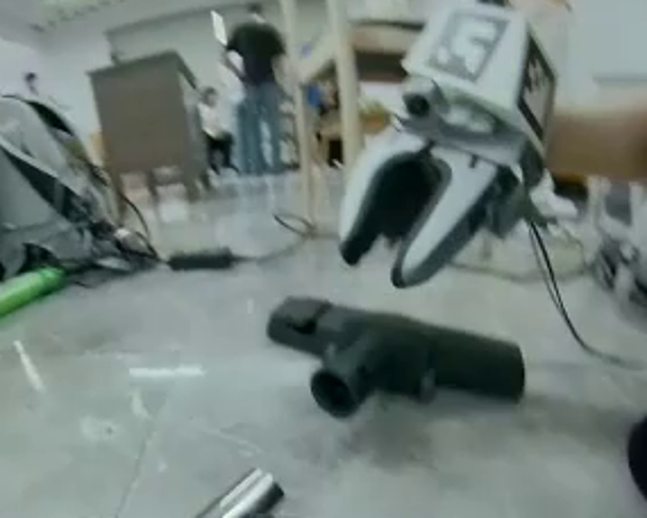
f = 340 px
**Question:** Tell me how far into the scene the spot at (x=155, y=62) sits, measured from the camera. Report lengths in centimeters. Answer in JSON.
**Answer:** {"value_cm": 151.6}

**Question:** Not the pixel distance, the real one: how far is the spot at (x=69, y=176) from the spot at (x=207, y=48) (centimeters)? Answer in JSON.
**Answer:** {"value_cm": 538.1}

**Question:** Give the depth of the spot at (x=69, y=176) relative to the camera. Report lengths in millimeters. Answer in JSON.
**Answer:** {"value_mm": 575}

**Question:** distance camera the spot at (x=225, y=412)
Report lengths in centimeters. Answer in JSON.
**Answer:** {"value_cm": 26.1}

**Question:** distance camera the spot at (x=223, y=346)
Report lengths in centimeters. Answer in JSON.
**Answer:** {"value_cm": 36.7}

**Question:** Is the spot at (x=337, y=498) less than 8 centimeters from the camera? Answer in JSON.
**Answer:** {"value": false}

